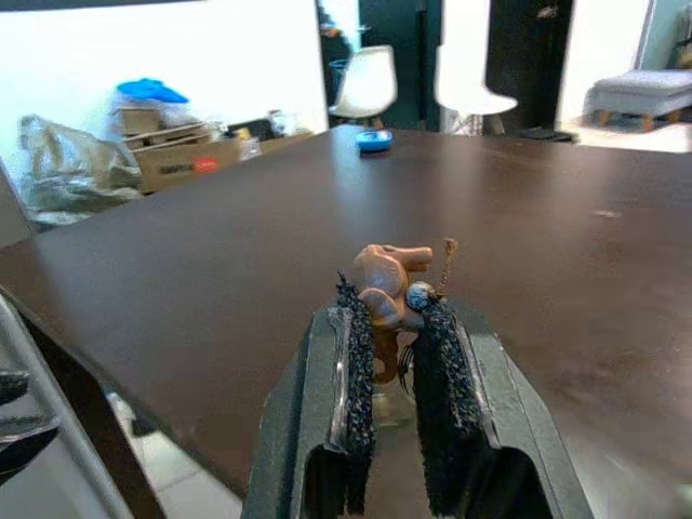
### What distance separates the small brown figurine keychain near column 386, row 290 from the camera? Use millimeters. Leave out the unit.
106

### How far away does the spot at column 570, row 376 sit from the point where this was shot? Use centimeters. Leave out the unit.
25.5

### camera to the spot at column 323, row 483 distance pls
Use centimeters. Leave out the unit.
6.8

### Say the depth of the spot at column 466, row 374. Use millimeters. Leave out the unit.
75

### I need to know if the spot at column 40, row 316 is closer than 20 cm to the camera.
No

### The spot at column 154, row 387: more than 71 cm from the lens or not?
No

